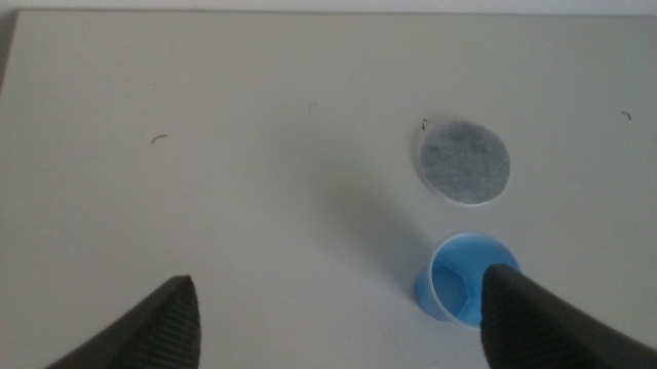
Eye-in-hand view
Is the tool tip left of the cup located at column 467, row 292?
Yep.

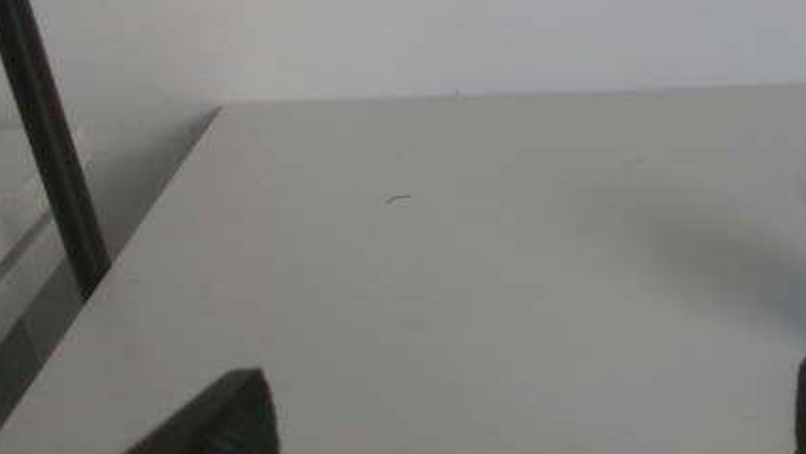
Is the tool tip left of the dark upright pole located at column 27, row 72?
Nope.

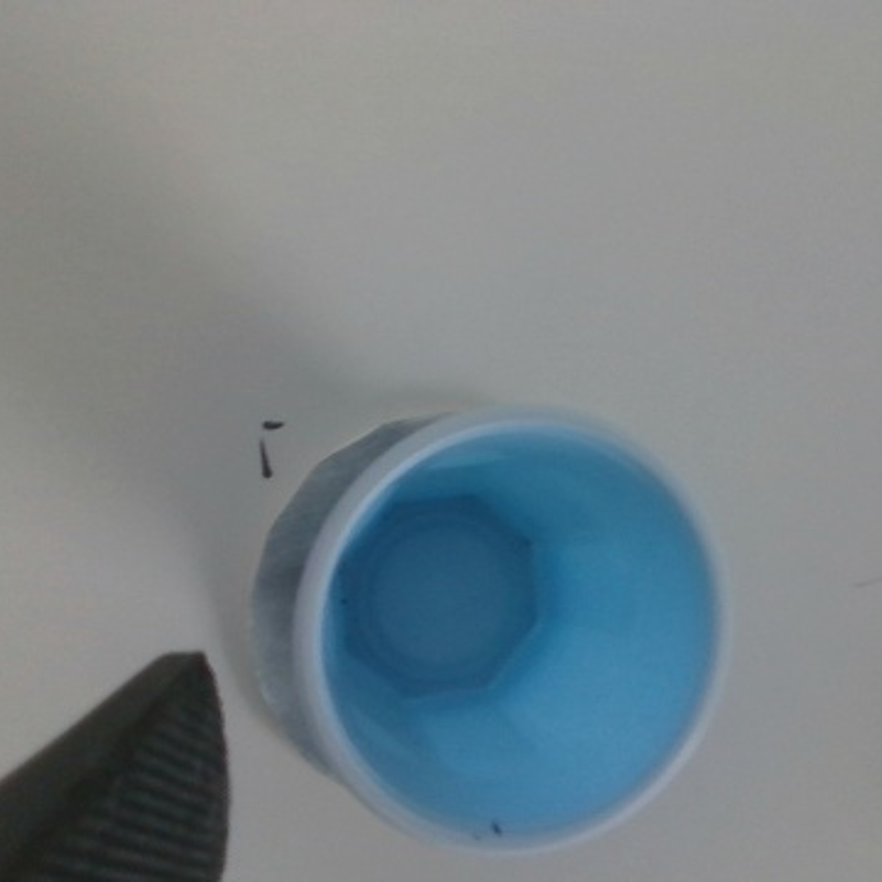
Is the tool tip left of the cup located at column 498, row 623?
Nope.

